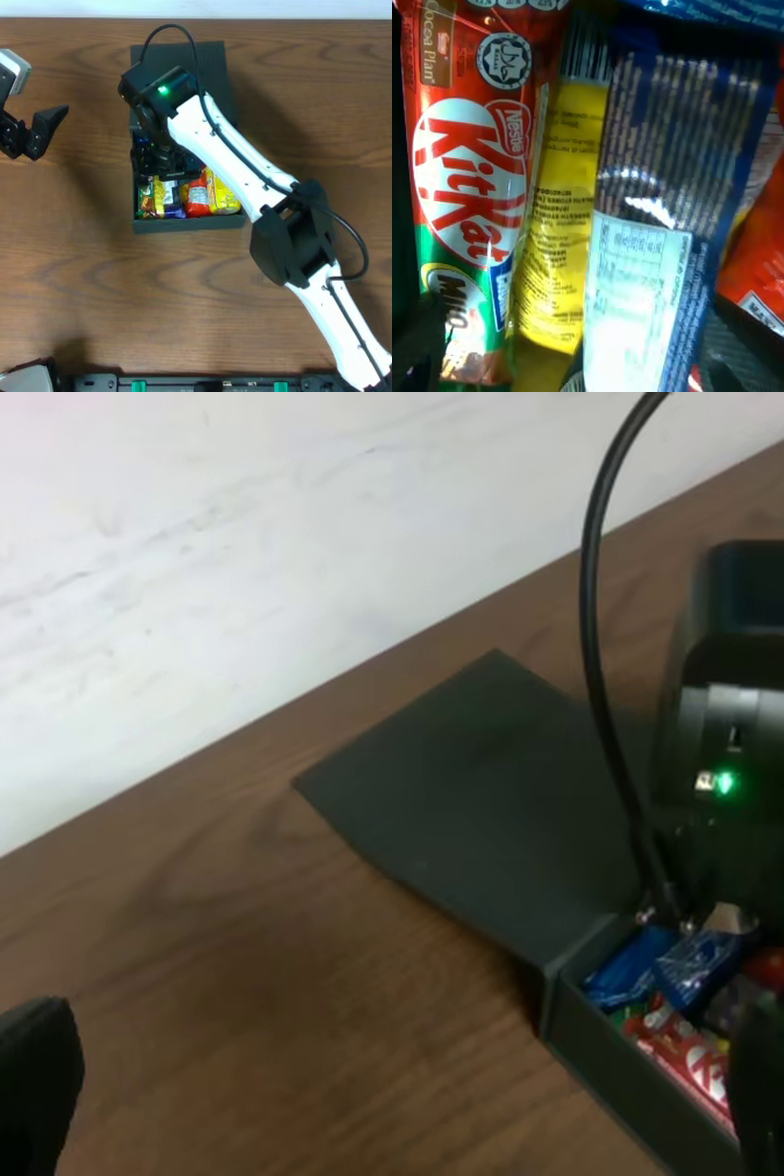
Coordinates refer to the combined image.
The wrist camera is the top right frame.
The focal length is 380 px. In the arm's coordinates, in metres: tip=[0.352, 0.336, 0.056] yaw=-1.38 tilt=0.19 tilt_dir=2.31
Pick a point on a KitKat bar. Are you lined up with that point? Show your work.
KitKat bar: at (469, 189)
Going straight down, the gripper lands at: (570, 289)
Error right in the image ~ -0.019 m
Error up in the image ~ 0.037 m
Image right, in the arm's axes = (cos(yaw), sin(yaw)) = (cos(-1.38), sin(-1.38)) = (0.190, -0.982)
Image up, in the arm's axes = (-sin(yaw), cos(yaw)) = (0.982, 0.190)
Move = error right * image right + error up * image up = -0.019 * (0.190, -0.982) + 0.037 * (0.982, 0.190) = (0.033, 0.026) m
Goal = tip + move = (0.352, 0.336) + (0.033, 0.026) = (0.385, 0.362) m
Length of the move = sqrt(0.033**2 + 0.026**2) = 0.042 m
Lined up (within 0.02 m)? 0.042 >= 0.02, so no
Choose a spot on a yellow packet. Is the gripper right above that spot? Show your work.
Yellow packet: at (558, 235)
Going straight down, the gripper lands at: (570, 289)
Error right in the image ~ -0.004 m
Error up in the image ~ 0.017 m
Image right, in the arm's axes = (cos(yaw), sin(yaw)) = (cos(-1.38), sin(-1.38)) = (0.190, -0.982)
Image up, in the arm's axes = (-sin(yaw), cos(yaw)) = (0.982, 0.190)
Move = error right * image right + error up * image up = -0.004 * (0.190, -0.982) + 0.017 * (0.982, 0.190) = (0.016, 0.007) m
Goal = tip + move = (0.352, 0.336) + (0.016, 0.007) = (0.368, 0.343) m
Length of the move = sqrt(0.016**2 + 0.007**2) = 0.017 m
Lined up (within 0.02 m)? 0.017 < 0.02, so yes
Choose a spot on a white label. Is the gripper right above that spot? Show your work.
White label: at (653, 269)
Going straight down, the gripper lands at: (570, 289)
Error right in the image ~ 0.019 m
Error up in the image ~ 0.021 m
Image right, in the arm's axes = (cos(yaw), sin(yaw)) = (cos(-1.38), sin(-1.38)) = (0.190, -0.982)
Image up, in the arm's axes = (-sin(yaw), cos(yaw)) = (0.982, 0.190)
Move = error right * image right + error up * image up = 0.019 * (0.190, -0.982) + 0.021 * (0.982, 0.190) = (0.024, -0.015) m
Goal = tip + move = (0.352, 0.336) + (0.024, -0.015) = (0.376, 0.321) m
Length of the move = sqrt(0.024**2 + (-0.015)**2) = 0.028 m
Lined up (within 0.02 m)? 0.028 >= 0.02, so no
